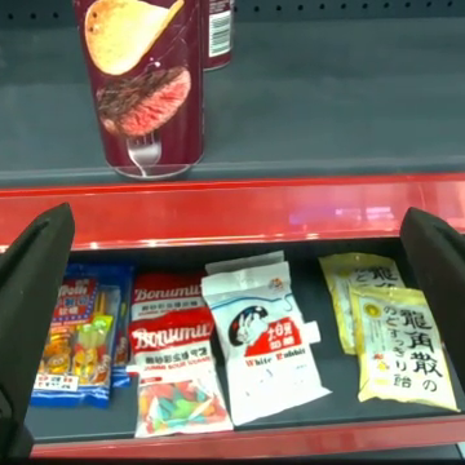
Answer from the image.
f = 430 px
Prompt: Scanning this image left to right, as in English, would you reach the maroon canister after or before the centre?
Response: before

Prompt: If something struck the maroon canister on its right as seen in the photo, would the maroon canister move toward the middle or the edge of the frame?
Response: the edge

